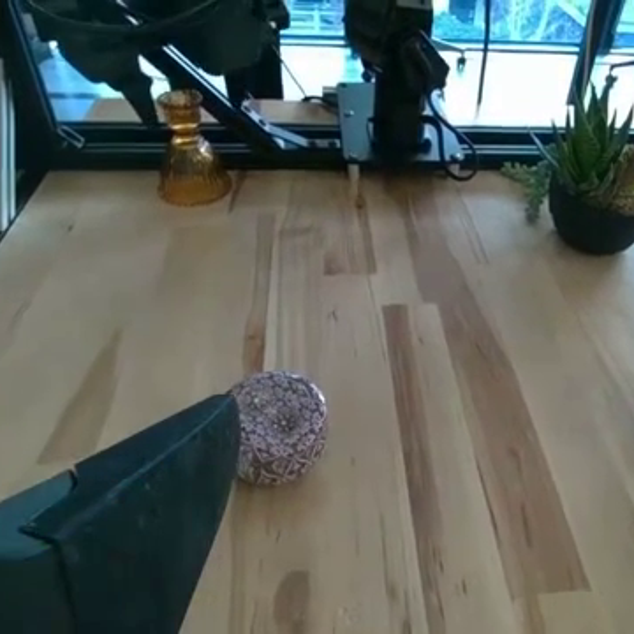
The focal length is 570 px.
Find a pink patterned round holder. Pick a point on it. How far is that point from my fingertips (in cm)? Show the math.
Where the fingertips would meet: at (456, 415), depth ≈ 10.9 cm
Pink patterned round holder: at (280, 402), depth ≈ 32.5 cm
Ahead = object depth − fingertip depth = 32.5 − 10.9 = 21.6 cm
Right of the fingertips ≈ -7.9 cm
Down from the fingertips ≈ 2.9 cm
Straight-line distance = √(ahead² + right² + down²) = √(21.6² + (-7.9)² + 2.9²) = 23.2 cm
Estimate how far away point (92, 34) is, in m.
0.409
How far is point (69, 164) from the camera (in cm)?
57.2
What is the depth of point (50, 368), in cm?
38.1
